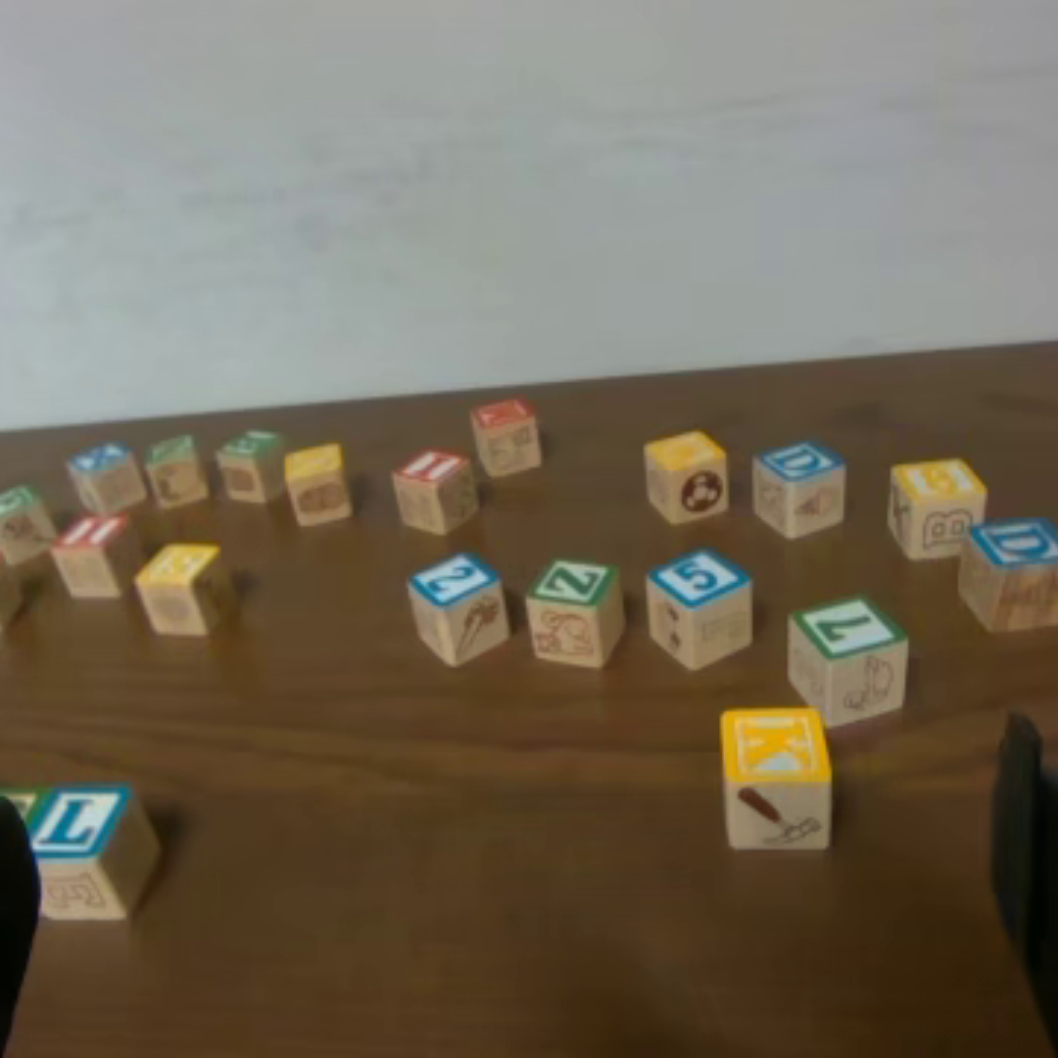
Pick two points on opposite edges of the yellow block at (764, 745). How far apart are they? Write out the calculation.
Real size ~ 2.9 cm
Endpoints: (724, 745), (824, 745)
Size in the image = 824 - 724 = 100 px
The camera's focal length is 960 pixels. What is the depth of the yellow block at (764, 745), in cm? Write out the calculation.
Distance from the camera = focal length * real size / size in the image = 960 * 2.9 / 100 = 27.8 cm
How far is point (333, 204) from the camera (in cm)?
58.8
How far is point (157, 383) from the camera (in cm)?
67.1
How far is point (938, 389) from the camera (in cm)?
53.8
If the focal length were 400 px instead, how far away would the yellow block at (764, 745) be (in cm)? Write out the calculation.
Distance from the camera = focal length * real size / size in the image = 400 * 2.9 / 100 = 11.6 cm
